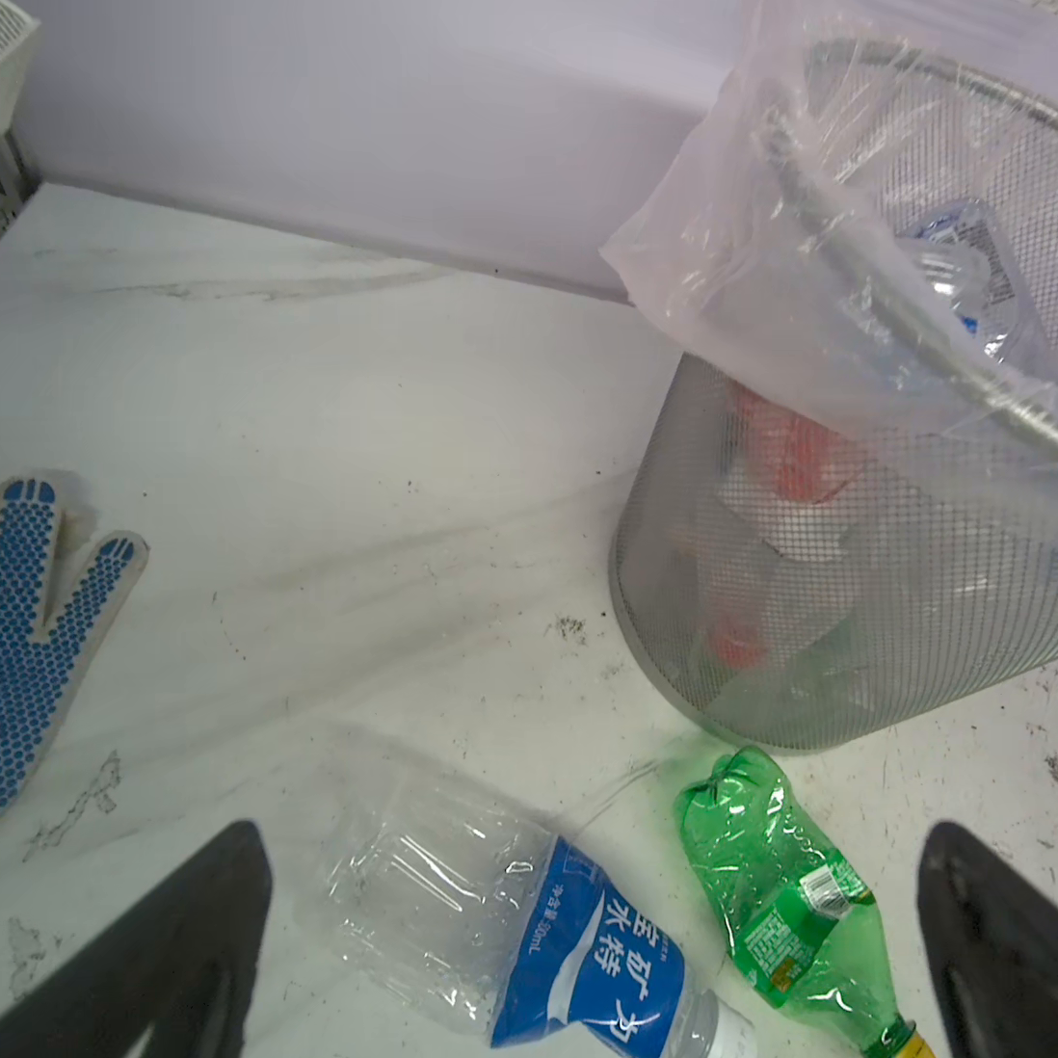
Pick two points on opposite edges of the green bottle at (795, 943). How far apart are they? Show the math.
Real size ≈ 8.0 cm
Edges: (747, 979), (868, 889)
Size in the image = sqrt((868 - 747)^2 + (979 - 889)^2) = 151 px
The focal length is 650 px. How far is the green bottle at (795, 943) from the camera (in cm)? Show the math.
Distance = focal length * real size / size in the image = 650 * 8.0 / 151 = 34.4 cm
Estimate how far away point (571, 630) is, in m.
0.412
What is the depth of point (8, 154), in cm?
49.6
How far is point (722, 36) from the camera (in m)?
0.471
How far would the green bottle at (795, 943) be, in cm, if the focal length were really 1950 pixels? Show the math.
Distance = focal length * real size / size in the image = 1950 * 8.0 / 151 = 103.3 cm
